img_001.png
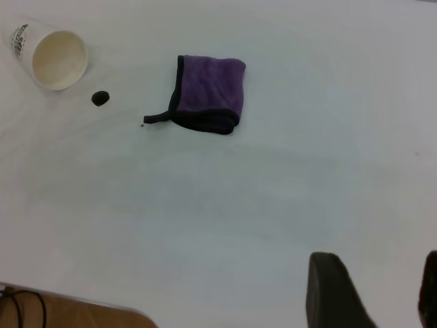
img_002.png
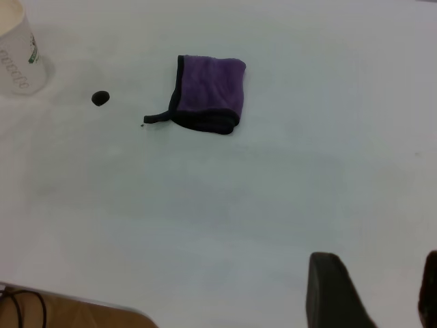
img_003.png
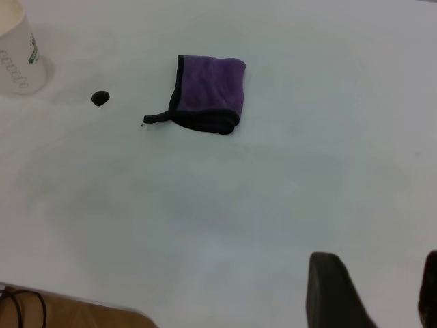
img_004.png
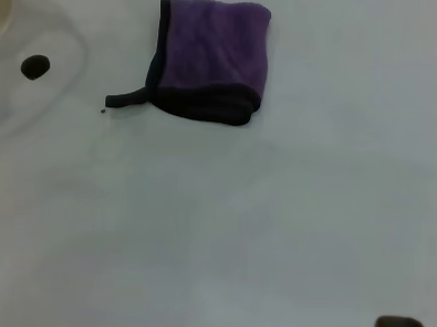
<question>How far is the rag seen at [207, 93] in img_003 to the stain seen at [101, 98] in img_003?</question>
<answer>15.7 cm.</answer>
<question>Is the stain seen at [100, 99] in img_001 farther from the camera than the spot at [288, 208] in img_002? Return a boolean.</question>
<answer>True</answer>
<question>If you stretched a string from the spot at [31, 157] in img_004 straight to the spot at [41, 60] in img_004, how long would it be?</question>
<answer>10.4 cm.</answer>
